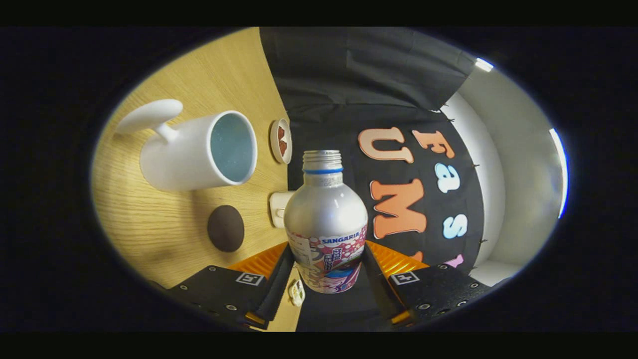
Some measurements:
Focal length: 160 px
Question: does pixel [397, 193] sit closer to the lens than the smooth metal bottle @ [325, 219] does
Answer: no

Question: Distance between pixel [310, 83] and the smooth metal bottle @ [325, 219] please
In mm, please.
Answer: 959 millimetres

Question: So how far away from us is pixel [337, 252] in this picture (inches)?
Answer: 4.2 inches

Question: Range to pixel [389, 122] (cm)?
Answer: 93.2 centimetres

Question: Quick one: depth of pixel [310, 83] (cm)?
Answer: 75.3 centimetres

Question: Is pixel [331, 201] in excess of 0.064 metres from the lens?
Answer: yes

